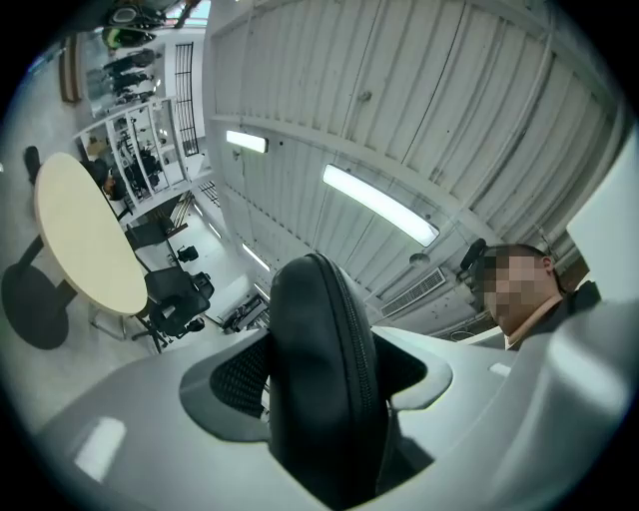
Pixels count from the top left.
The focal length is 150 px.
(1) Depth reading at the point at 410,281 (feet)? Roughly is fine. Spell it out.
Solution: six feet
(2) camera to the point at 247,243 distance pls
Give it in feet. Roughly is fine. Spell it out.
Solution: seventeen feet
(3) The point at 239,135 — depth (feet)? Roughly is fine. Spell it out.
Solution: six feet
